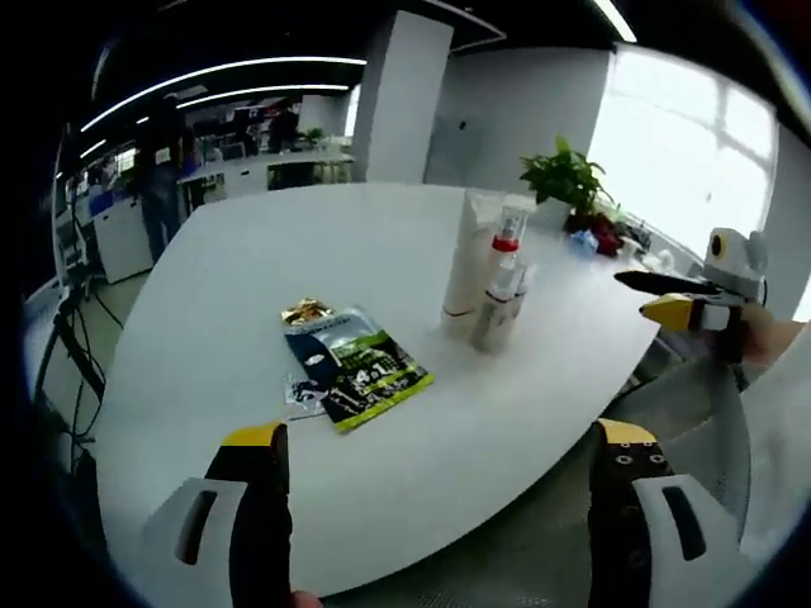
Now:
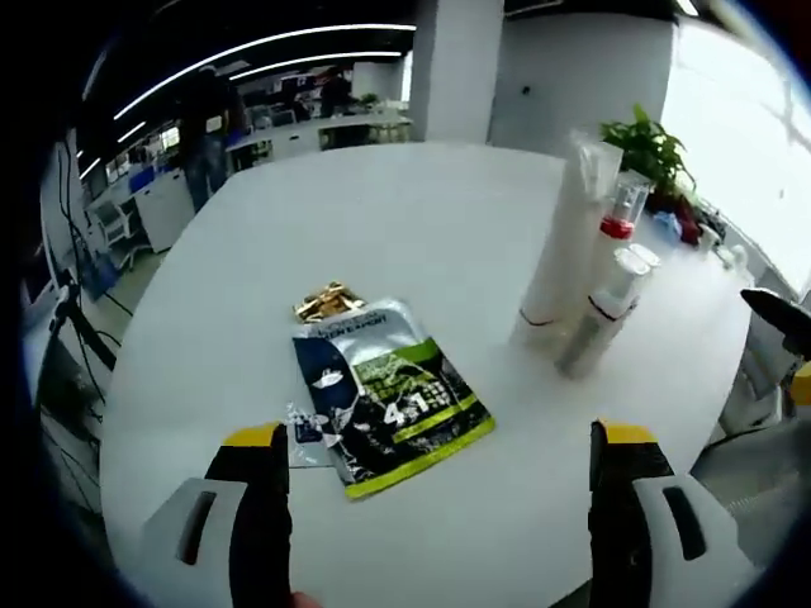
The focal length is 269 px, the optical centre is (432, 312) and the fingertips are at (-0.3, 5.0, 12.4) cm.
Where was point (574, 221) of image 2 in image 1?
[470, 243]
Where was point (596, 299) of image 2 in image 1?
[490, 291]
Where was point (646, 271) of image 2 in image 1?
[516, 267]
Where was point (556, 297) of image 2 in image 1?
[465, 295]
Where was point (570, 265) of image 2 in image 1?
[472, 272]
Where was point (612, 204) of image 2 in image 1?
[501, 229]
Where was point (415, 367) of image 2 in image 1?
[373, 348]
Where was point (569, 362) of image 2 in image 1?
[480, 338]
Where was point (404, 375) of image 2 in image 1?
[367, 353]
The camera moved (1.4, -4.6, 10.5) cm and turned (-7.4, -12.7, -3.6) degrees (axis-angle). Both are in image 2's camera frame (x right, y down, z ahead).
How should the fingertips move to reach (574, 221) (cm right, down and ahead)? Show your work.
Match in image 1: (470, 243)
Lens distortion: too large to triangulate
Depth by eye ~ 14.9 cm
Right of the camera ~ 9.2 cm
Down from the camera ~ -5.9 cm
Offset = (right, down, depth) - fingertips = (9.2, -5.9, 14.9) - (-0.3, 5.0, 12.4) = (9.5, -10.9, 2.5) cm
Between the fingers? no
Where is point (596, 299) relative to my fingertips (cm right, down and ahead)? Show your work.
Match in image 1: (490, 291)
Lens distortion: significant, but it mostly cancels in the depth
Corrected for the turn = (490, 291) rotated by (7.4, 12.7, 3.6) degrees = (561, 258)
Shift in y = 258 - 299 = -41 px
Pixels from centre = 258 - 312 = -54 px
Depth = (focal length * move down - pixels from centre * move ahead) / shift = (269 * (-4.6) - (-54) * 10.5) / (-41) = (-1237.4 - (-567)) / (-41) = -670.4 / (-41) = 16.4 cm
Right of the camera ~ 11.5 cm
Down from the camera ~ -0.9 cm
Offset = (right, down, depth) - fingertips = (11.5, -0.9, 16.4) - (-0.3, 5.0, 12.4) = (11.8, -5.9, 4.0) cm
Between the fingers? no
